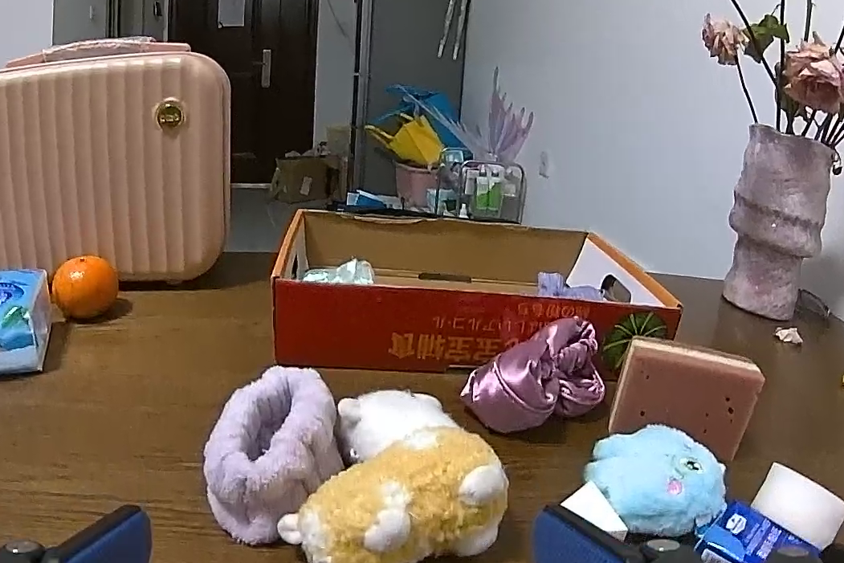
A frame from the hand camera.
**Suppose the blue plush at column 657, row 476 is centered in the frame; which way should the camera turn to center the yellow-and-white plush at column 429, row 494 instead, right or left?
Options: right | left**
left

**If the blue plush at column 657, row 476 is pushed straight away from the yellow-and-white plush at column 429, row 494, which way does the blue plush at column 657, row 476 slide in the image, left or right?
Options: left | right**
right

